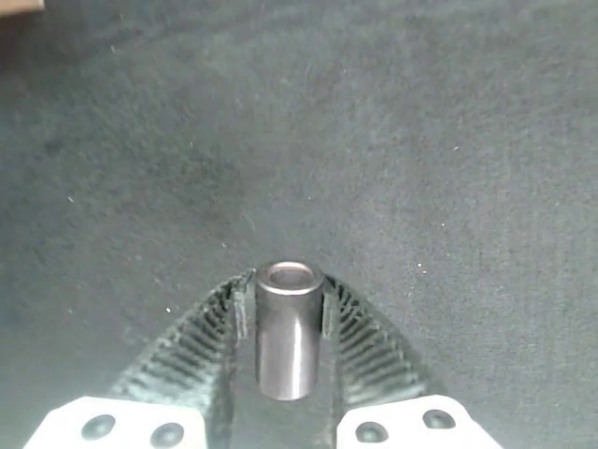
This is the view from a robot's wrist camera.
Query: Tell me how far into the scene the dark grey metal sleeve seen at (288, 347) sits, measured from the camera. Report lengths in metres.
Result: It's about 0.12 metres away.
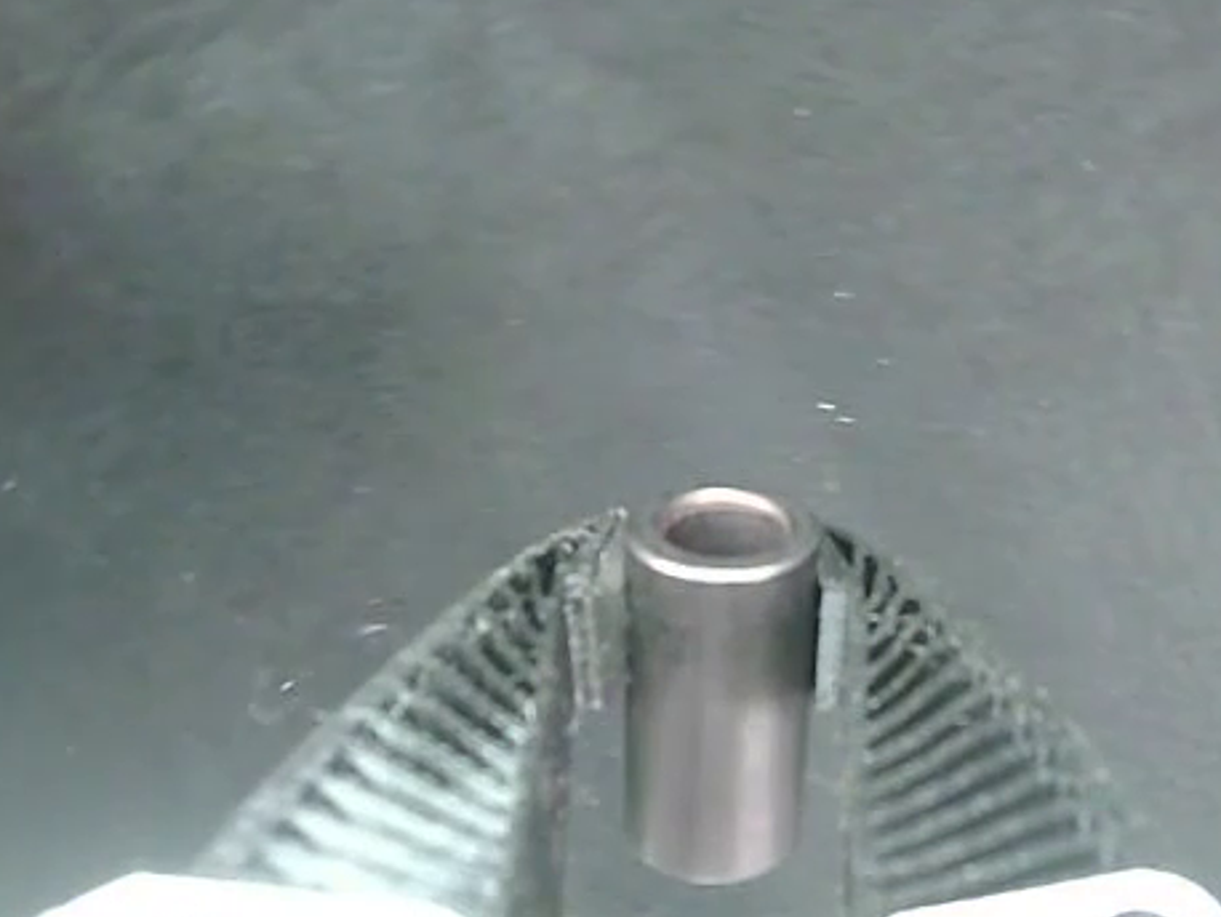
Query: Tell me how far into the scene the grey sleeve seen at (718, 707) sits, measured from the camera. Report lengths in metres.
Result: It's about 0.12 metres away.
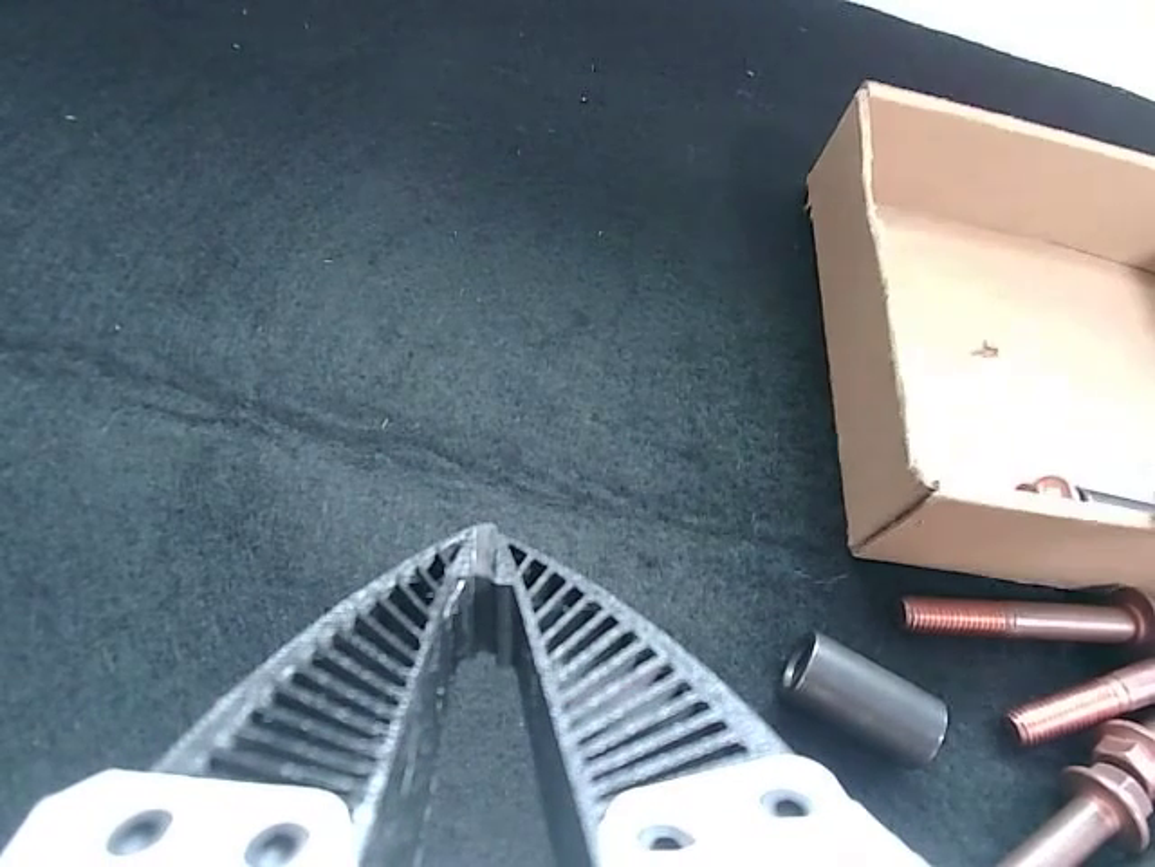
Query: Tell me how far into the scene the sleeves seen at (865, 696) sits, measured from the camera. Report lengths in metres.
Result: It's about 0.17 metres away.
